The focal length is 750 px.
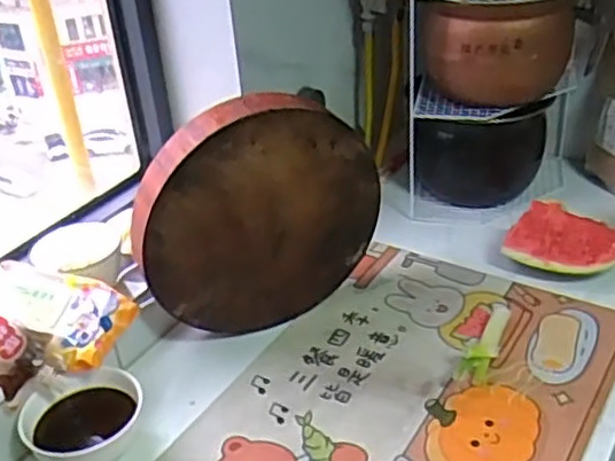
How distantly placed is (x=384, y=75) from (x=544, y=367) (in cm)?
56.6

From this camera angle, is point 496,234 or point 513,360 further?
point 496,234

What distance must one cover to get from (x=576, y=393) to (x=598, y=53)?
0.559 meters

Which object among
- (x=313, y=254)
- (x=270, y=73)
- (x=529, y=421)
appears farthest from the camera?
(x=270, y=73)

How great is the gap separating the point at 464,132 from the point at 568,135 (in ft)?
0.937

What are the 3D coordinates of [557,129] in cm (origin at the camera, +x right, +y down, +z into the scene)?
(43.5, -17.7, 130.8)

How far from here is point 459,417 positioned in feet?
2.782

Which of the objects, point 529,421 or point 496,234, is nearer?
point 529,421

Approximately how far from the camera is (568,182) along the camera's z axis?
123.0 centimetres

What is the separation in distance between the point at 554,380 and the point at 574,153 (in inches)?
22.95

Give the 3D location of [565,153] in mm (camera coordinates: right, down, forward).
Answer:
(461, -139, 1342)

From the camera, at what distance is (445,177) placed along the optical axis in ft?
3.980

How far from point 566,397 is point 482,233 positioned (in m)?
0.360

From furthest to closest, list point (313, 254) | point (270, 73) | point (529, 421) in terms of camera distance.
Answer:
point (270, 73), point (313, 254), point (529, 421)

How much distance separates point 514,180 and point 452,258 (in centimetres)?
18.2

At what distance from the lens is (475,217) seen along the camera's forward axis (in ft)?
3.944

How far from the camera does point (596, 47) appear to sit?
3.785ft

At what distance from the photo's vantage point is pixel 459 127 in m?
1.122

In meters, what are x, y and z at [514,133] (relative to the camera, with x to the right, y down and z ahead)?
(0.310, -0.145, 1.122)

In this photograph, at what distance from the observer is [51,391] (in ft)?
2.766

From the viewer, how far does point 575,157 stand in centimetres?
135.8

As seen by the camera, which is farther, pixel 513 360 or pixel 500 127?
pixel 500 127

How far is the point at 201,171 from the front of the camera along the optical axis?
844 millimetres
